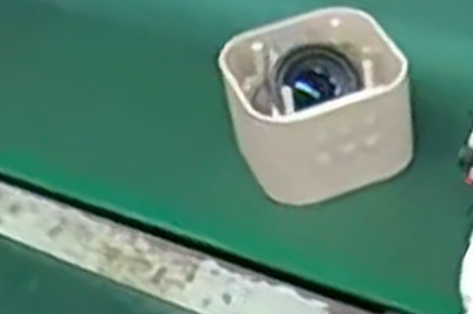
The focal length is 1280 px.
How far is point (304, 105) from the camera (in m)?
0.659
